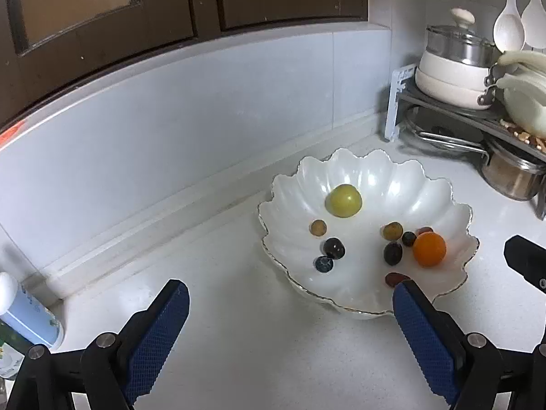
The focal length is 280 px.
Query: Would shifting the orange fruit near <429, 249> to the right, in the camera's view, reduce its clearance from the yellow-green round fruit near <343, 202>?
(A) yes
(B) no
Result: (B)
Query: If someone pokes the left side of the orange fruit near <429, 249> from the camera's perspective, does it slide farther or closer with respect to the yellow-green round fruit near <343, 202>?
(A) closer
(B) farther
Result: (B)
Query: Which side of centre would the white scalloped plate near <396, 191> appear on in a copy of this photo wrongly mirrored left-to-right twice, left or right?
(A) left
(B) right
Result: (B)
